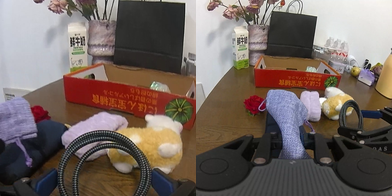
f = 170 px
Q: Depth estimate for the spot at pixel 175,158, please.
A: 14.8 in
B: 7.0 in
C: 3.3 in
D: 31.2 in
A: B
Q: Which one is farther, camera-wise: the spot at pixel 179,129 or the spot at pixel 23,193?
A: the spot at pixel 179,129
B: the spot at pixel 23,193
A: A
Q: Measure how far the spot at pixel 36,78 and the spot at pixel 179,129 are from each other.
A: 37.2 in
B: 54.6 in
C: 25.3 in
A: A
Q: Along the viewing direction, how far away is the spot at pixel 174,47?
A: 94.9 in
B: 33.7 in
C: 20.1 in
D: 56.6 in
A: C
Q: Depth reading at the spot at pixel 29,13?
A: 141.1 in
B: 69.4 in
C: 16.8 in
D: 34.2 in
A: D
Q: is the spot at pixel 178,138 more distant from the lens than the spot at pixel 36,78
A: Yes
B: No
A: B
